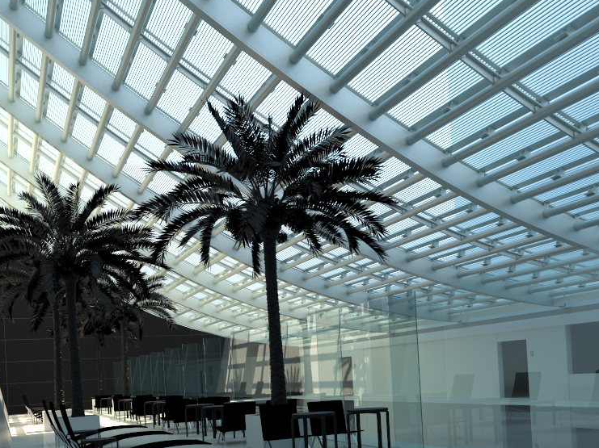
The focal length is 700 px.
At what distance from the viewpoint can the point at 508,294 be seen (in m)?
9.17

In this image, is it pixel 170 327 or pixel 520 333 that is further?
pixel 170 327

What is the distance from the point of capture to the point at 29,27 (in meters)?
19.0

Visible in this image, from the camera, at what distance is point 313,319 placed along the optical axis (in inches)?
590

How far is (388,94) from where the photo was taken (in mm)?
14783

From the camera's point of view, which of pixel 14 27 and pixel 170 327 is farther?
pixel 170 327

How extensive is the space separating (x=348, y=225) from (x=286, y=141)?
238 cm

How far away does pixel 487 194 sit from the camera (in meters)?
15.8

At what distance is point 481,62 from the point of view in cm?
1252

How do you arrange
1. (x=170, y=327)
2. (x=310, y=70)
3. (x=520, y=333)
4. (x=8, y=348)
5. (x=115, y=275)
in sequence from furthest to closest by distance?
(x=8, y=348) > (x=170, y=327) > (x=115, y=275) > (x=310, y=70) > (x=520, y=333)

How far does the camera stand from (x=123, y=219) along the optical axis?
1888 cm

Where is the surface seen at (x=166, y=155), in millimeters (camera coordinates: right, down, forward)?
(-3816, -1907, 21359)

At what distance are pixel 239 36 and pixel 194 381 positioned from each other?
13.2 meters

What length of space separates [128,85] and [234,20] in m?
6.35

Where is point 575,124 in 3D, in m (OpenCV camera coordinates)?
(5.07, -1.80, 13.36)

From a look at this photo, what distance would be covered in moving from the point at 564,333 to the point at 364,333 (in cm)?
509

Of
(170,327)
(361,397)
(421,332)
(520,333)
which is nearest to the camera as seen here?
(520,333)

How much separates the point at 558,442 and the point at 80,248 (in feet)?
41.6

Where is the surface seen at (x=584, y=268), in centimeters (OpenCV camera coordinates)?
(325, 49, 797)

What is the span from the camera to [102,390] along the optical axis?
38.1m

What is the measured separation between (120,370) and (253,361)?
906 inches

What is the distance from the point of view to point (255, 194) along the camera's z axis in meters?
12.9

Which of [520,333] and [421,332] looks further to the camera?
[421,332]
